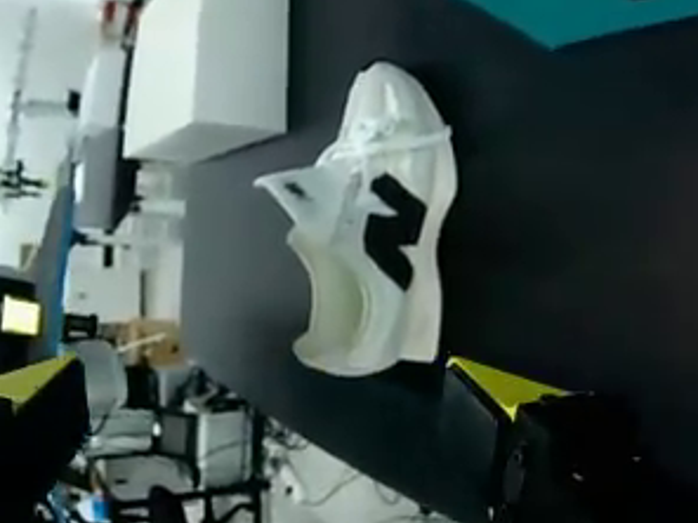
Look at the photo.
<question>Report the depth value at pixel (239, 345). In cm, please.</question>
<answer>77.1 cm.</answer>
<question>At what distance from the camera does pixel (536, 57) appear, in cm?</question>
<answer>36.3 cm.</answer>
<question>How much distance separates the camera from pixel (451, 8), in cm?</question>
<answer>42.9 cm.</answer>
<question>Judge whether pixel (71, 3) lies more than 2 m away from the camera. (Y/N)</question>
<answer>Y.</answer>
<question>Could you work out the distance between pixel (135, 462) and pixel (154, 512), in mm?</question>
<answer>316 mm.</answer>
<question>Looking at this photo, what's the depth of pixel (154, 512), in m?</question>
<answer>2.182 m.</answer>
